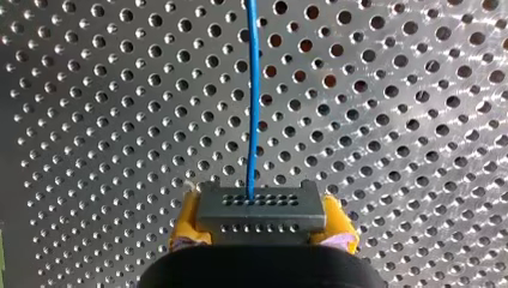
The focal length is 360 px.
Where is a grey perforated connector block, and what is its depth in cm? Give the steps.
Location: (273, 219)
Edge pixels: (196, 214), (323, 211)
Apparent size = √((323 − 196)² + (214 − 211)²) = 127 px
Physical size ≈ 4.1 cm
Distance = focal length × physical size / apparent size = 360 × 4.1 / 127 = 11.6 cm
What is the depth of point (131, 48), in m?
0.254
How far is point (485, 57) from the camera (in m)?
0.223
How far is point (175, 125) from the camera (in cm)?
26.9
